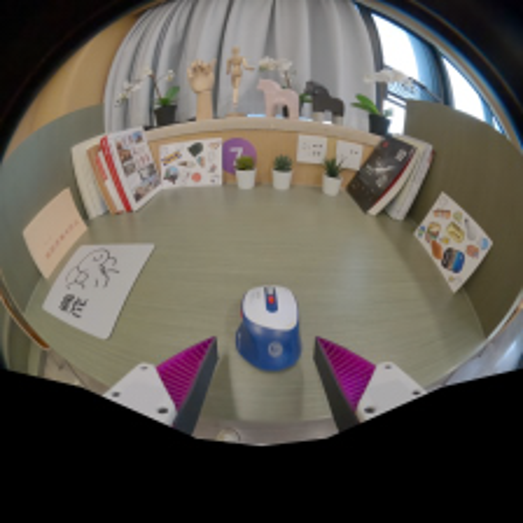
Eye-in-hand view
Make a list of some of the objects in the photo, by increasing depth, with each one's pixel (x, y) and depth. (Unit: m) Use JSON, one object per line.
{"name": "blue and white mouse", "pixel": [267, 335], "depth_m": 0.192}
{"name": "book", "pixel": [386, 171], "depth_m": 0.430}
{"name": "book", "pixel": [131, 169], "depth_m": 0.439}
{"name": "book", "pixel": [398, 208], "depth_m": 0.453}
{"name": "small potted succulent", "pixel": [379, 122], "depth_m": 0.461}
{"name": "pink horse figurine", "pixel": [274, 96], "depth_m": 0.487}
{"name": "small potted succulent", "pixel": [332, 171], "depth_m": 0.523}
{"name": "small potted succulent", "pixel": [246, 171], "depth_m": 0.524}
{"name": "small potted succulent", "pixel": [281, 164], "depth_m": 0.524}
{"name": "sticker sheet", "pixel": [197, 162], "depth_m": 0.549}

